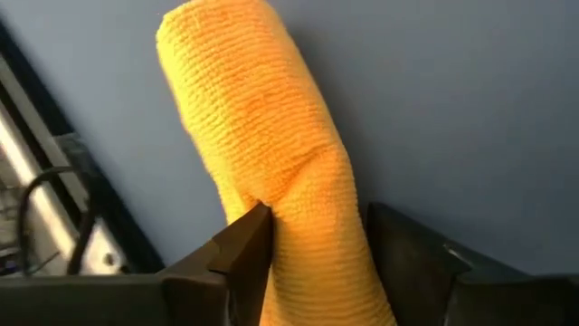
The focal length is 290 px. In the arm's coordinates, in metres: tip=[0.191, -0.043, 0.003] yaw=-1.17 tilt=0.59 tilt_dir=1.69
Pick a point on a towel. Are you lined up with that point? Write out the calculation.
Towel: pixel (270, 172)
Going straight down, the gripper lands at: (319, 216)
Error right in the picture ≈ -0.006 m
Error up in the picture ≈ 0.020 m
Picture right, in the arm's axes = (cos(yaw), sin(yaw)) = (cos(-1.17), sin(-1.17)) = (0.390, -0.921)
Picture up, in the arm's axes = (-sin(yaw), cos(yaw)) = (0.921, 0.390)
Move = error right × picture right + error up × picture up = -0.006 × (0.390, -0.921) + 0.020 × (0.921, 0.390) = (0.016, 0.013) m
Target = tip + move = (0.191, -0.043) + (0.016, 0.013) = (0.207, -0.030) m
Distance to move = √(0.016² + 0.013²) = 0.021 m
Lined up (within 0.02 m)? 0.021 ≥ 0.02, so no
